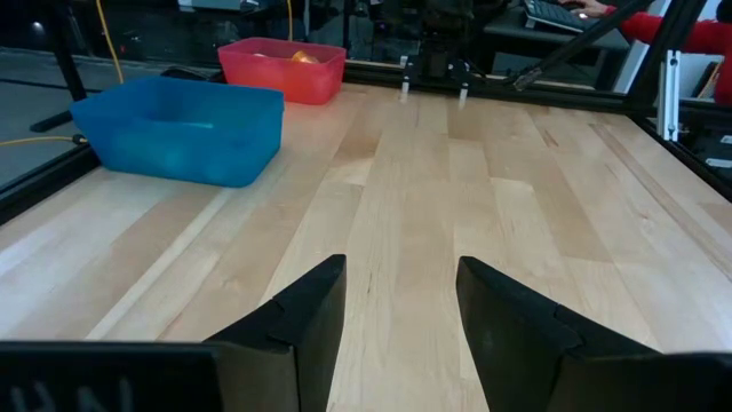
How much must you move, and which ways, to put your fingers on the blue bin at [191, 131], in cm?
17.8 cm left; 0.7 cm up; 25.2 cm forward
